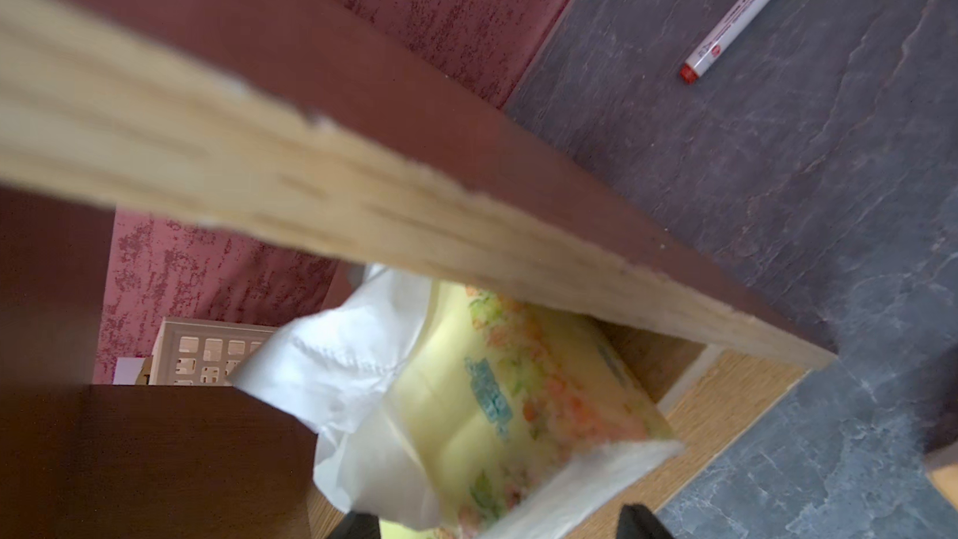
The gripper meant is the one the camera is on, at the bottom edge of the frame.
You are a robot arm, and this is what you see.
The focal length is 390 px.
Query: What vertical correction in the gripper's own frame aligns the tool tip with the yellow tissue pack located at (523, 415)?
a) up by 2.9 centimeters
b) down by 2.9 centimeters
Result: a
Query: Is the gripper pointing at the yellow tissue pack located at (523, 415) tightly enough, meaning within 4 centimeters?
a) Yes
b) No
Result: a
